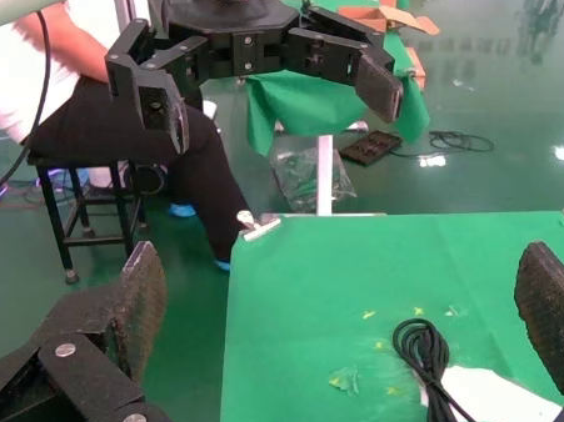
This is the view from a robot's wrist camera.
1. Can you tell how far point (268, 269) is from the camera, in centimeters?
About 81.6 cm.
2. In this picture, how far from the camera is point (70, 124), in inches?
About 51.2 in.
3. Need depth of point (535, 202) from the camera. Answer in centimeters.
About 211.5 cm.
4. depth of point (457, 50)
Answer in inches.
About 142.7 in.
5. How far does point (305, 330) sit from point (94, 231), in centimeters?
About 151.8 cm.
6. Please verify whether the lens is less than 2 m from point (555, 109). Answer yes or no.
No.
